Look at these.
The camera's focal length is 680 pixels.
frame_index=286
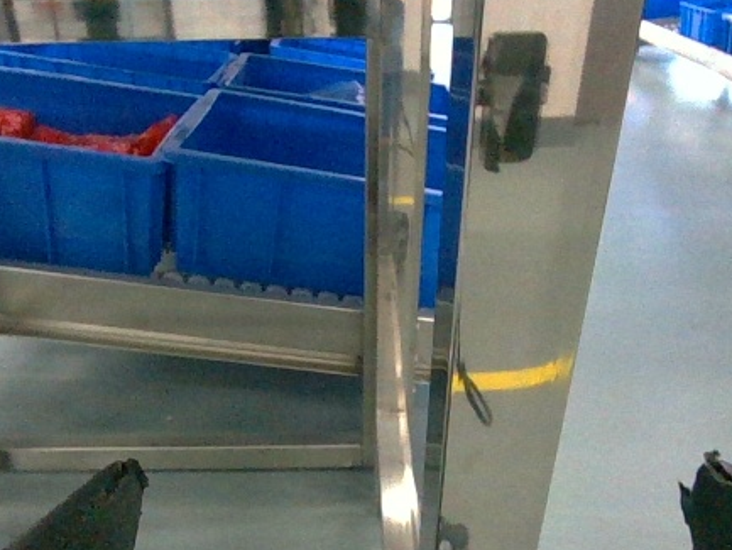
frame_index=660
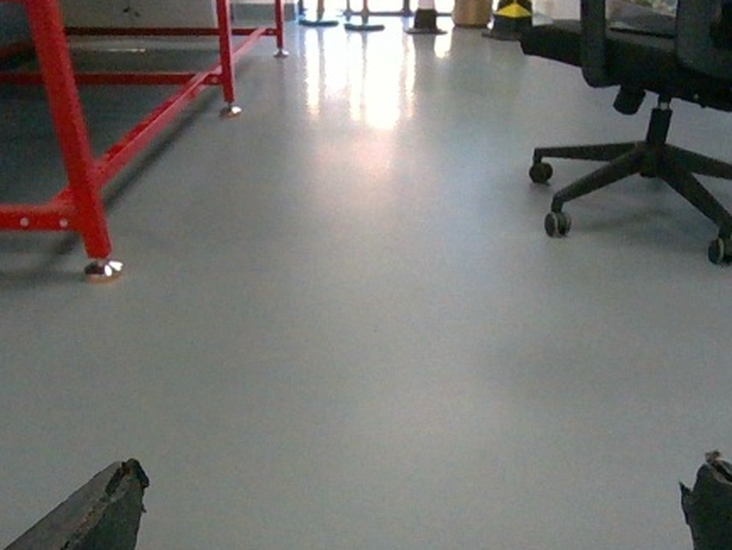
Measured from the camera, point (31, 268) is 1.464 metres away.
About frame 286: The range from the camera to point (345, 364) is 0.949 metres.
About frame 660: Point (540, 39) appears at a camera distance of 1.719 metres.
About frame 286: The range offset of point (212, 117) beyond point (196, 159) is 0.214 metres.
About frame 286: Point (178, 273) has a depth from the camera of 0.941 metres.
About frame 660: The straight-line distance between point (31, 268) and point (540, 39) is 1.309 metres.
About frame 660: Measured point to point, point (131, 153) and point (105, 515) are 1.823 metres apart.
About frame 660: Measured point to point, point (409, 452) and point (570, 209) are 1.084 metres apart.
